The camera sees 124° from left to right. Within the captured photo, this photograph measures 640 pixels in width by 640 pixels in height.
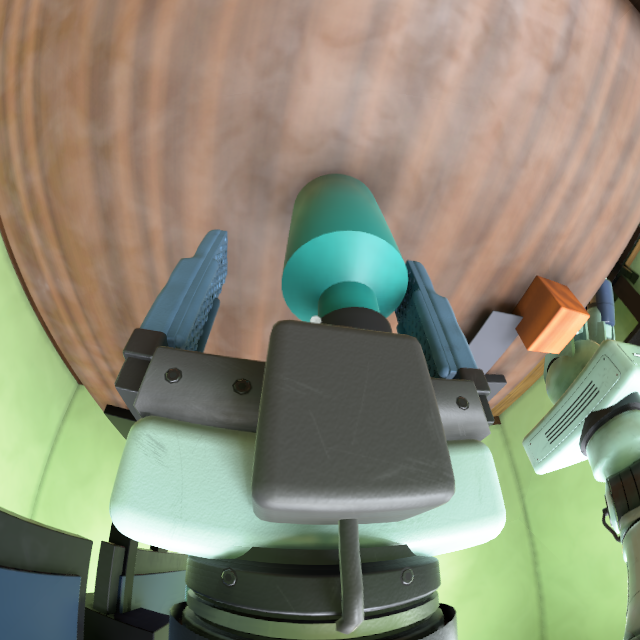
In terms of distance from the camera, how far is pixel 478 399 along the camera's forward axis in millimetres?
78

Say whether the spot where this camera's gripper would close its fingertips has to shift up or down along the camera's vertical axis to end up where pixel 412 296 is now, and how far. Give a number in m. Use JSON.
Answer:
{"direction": "down", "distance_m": 0.018}

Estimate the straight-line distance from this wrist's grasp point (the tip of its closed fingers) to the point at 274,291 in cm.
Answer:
10.6

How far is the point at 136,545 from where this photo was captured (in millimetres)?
320

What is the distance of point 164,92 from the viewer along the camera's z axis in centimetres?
13.3

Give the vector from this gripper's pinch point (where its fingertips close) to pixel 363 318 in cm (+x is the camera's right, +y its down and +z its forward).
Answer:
(1.7, 2.9, -5.5)

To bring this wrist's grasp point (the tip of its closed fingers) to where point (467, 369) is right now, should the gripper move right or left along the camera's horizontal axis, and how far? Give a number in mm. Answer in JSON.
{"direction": "right", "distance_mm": 57}

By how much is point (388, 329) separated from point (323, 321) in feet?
0.078

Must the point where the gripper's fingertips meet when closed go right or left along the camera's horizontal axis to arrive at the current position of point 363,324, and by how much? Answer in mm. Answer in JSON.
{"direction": "right", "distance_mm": 17}

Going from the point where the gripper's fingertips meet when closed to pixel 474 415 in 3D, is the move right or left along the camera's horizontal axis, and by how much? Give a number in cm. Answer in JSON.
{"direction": "right", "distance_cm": 4.7}

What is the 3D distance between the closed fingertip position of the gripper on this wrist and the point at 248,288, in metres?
0.113

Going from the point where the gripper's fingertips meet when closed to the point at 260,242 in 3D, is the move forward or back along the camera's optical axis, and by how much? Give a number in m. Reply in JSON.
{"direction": "forward", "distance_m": 0.065}

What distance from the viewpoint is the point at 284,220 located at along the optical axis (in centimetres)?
20.8

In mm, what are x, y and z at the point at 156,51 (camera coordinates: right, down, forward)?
(-105, -172, 111)

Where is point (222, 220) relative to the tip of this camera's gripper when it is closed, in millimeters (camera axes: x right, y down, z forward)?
(-71, -46, 50)

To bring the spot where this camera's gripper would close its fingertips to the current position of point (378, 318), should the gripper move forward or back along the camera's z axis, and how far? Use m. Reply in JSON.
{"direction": "back", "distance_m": 0.053}

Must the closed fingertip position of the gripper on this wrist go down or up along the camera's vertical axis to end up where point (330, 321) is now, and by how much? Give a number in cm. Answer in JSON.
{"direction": "down", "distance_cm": 3.0}

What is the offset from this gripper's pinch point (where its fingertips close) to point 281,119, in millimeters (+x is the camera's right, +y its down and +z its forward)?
(-22, -98, 0)
